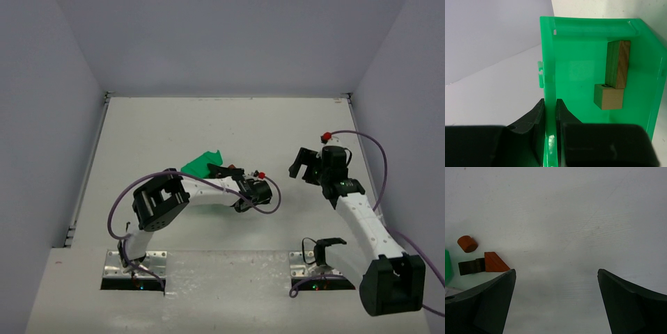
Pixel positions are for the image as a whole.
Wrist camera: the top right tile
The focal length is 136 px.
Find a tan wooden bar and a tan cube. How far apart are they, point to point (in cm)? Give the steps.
Tan wooden bar: at (617, 64), depth ≈ 18.3 cm
Tan cube: at (608, 96), depth ≈ 19.5 cm
Offset across the image ≈ 4.5 cm
Depth offset = 19.5 − 18.3 = 1.2 cm
Distance = √(offset across the image² + depth offset²) = √(4.5² + 1.2²) = 4.7 cm
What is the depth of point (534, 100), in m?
0.712
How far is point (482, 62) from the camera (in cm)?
73.2
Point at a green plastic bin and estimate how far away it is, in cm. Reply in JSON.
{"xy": [583, 48], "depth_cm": 20.0}
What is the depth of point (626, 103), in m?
0.190
